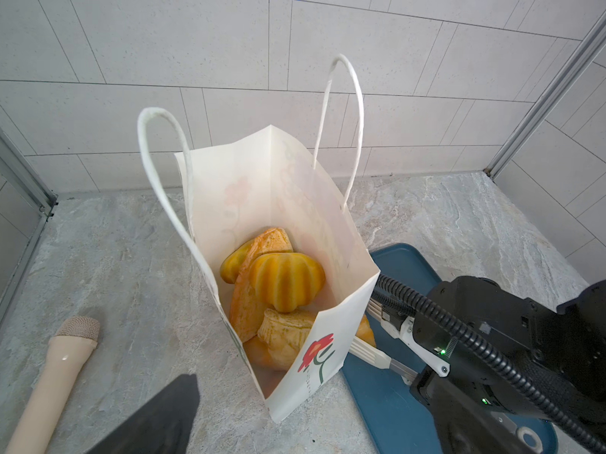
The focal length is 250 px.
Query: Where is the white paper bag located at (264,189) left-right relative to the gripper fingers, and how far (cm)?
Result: 6.2 to the left
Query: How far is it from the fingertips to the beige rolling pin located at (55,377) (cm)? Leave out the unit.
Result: 39.9
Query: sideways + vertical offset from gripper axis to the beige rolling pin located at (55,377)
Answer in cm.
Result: 31.8 to the left, 19.0 down
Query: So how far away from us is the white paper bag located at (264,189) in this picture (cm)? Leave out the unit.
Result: 32.3
